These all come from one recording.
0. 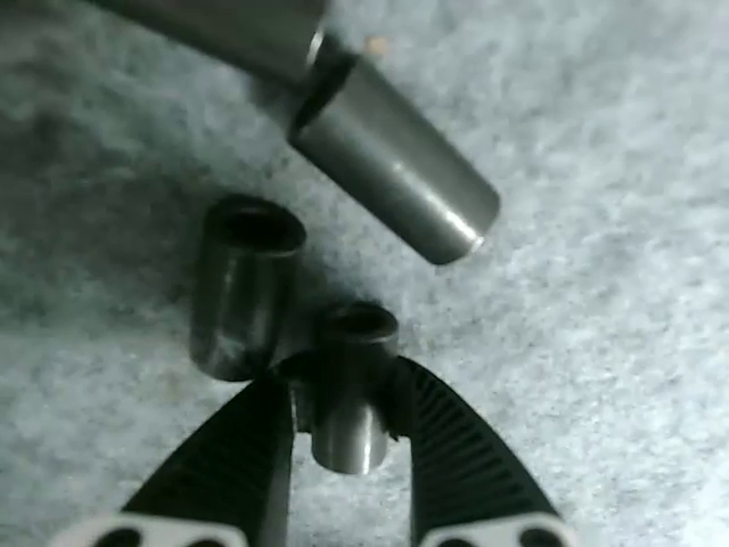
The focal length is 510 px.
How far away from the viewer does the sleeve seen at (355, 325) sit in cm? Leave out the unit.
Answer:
10.9
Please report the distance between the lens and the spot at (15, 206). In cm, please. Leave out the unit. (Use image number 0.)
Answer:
9.9
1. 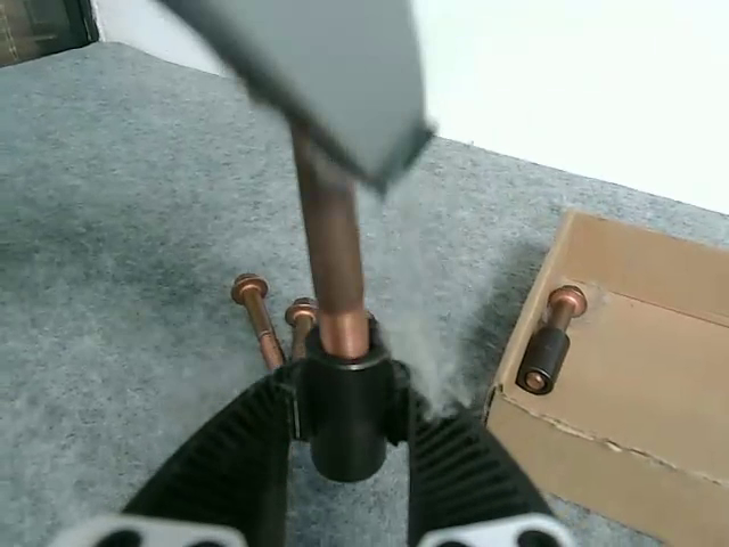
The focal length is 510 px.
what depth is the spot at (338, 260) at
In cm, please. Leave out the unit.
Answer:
9.4
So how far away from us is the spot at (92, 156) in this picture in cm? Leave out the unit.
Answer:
41.2
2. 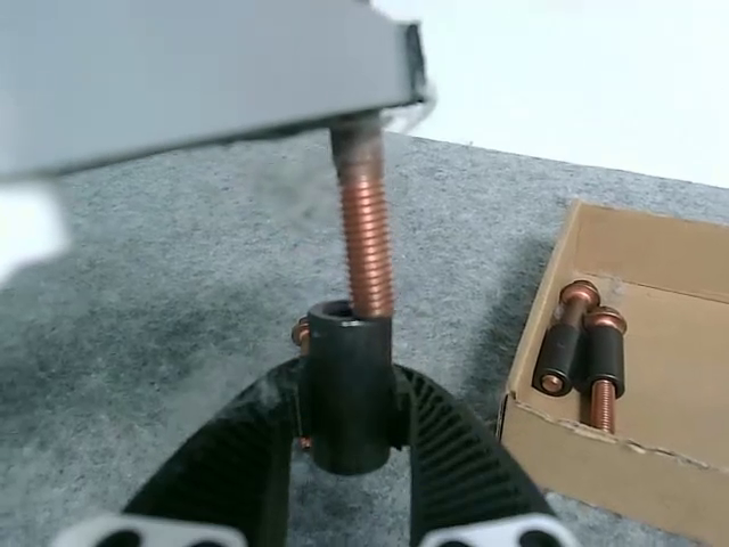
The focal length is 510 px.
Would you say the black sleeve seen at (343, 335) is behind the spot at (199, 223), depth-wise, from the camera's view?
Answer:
no
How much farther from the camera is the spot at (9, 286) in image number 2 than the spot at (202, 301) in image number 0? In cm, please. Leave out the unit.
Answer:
22.4
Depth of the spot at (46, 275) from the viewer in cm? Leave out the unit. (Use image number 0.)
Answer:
10.8
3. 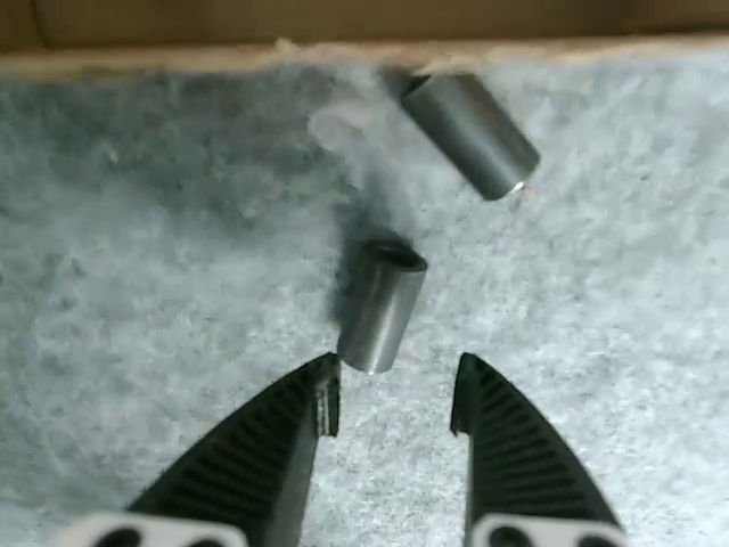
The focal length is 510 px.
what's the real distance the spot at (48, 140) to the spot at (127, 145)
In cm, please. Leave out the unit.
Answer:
2.1
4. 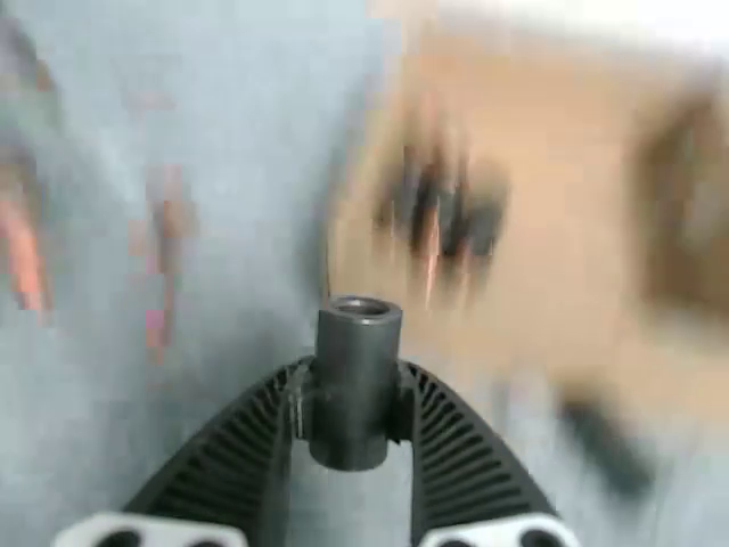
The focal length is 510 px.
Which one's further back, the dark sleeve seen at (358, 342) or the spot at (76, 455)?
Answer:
spot at (76, 455)
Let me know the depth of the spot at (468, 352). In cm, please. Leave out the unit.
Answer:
19.5
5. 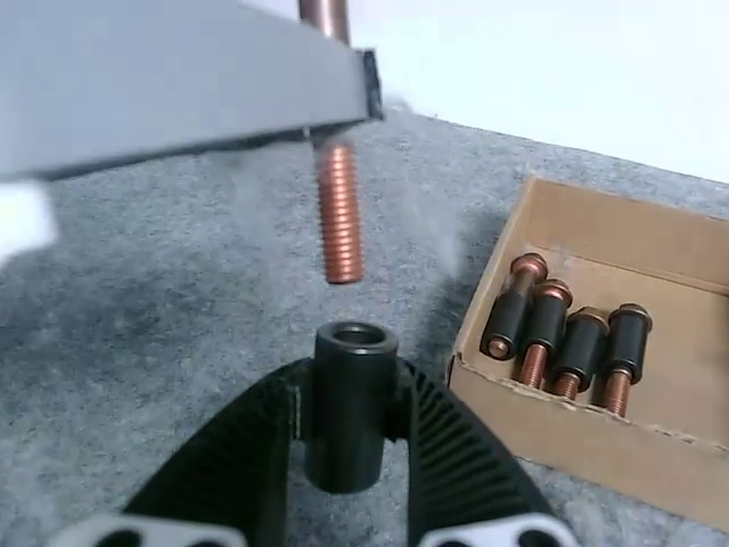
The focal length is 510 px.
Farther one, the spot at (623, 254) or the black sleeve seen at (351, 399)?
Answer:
spot at (623, 254)
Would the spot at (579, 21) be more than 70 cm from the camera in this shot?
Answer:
no
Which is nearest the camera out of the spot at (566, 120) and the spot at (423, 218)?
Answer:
spot at (423, 218)
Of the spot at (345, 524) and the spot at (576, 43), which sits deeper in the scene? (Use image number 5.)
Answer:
spot at (576, 43)
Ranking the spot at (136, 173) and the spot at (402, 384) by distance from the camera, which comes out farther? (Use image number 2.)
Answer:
spot at (136, 173)
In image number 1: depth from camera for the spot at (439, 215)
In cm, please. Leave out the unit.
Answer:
39.1
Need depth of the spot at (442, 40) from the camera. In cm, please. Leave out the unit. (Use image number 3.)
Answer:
12.3
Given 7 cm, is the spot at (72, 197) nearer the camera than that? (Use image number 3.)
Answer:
no
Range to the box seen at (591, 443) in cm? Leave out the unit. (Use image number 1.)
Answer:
18.2
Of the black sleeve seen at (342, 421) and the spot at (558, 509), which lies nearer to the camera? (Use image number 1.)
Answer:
black sleeve seen at (342, 421)
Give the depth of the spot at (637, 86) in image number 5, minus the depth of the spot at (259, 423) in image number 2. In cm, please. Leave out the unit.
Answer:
29.9
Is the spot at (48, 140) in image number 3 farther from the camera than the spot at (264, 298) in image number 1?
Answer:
no
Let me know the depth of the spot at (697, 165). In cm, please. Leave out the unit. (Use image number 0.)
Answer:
9.5
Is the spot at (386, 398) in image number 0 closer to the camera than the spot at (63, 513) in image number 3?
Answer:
yes
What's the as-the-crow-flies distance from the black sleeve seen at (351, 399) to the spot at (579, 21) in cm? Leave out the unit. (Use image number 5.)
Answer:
39.1
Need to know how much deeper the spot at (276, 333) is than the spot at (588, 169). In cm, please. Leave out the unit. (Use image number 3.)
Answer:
2.3
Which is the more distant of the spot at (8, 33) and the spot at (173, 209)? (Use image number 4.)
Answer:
spot at (8, 33)
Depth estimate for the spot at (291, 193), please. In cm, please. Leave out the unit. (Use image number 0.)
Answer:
9.8
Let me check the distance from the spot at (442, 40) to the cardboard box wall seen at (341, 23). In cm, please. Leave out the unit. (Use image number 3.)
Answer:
2.5
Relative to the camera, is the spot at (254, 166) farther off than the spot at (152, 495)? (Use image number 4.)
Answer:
yes
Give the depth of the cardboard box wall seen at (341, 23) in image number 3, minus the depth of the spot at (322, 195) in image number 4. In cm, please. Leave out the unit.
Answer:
-13.2
